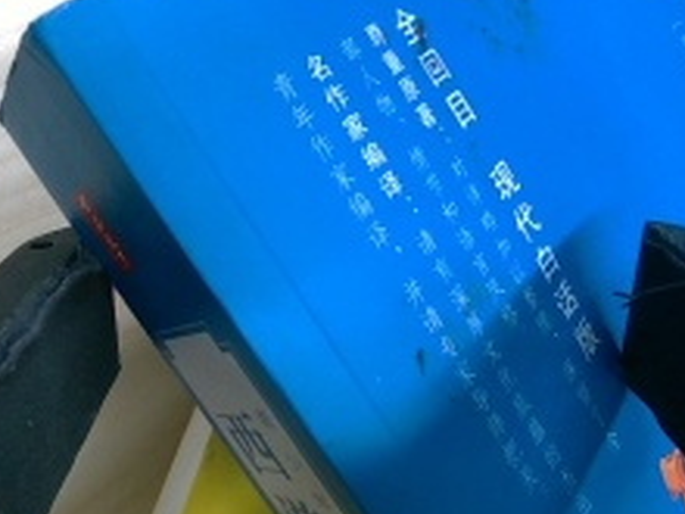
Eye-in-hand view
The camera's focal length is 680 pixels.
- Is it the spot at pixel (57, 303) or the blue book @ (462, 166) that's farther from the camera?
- The blue book @ (462, 166) is more distant.
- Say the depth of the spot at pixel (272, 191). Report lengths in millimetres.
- Close to 82 mm.
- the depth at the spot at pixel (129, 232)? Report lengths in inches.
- Around 3.3 in.
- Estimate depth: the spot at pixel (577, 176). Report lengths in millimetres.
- 108 mm.
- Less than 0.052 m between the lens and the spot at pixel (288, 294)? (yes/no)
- No
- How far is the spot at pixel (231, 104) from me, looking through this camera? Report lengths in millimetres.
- Looks like 75 mm.
